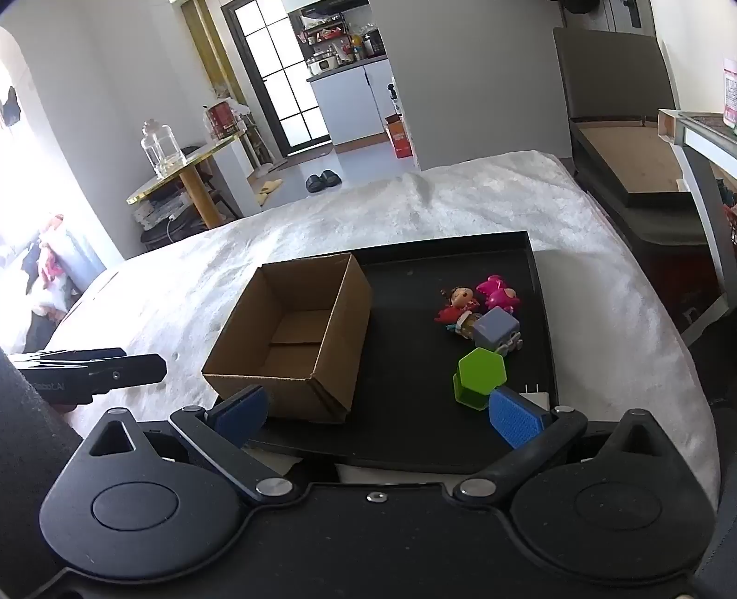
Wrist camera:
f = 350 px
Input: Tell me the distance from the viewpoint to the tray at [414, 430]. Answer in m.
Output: ~0.344 m
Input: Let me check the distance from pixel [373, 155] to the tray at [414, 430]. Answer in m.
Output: ~2.513 m
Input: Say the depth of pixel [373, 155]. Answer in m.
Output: ~2.524 m
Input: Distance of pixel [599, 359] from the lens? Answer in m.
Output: ~0.317 m
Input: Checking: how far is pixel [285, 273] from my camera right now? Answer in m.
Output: ~0.499 m
